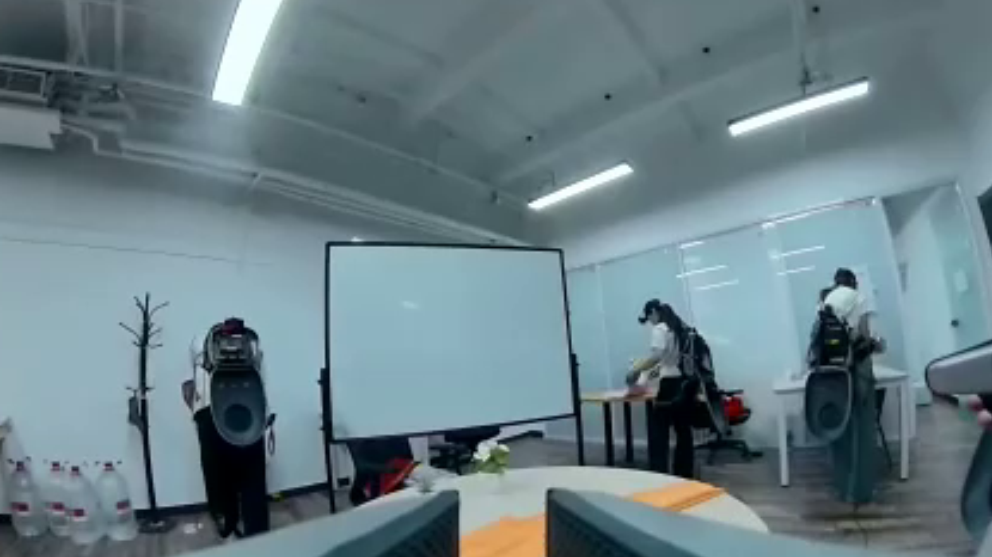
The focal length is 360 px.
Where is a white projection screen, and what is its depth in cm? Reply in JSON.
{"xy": [445, 338], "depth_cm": 165.5}
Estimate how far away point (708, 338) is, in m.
3.67
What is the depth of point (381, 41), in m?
2.51
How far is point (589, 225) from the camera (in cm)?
480.7
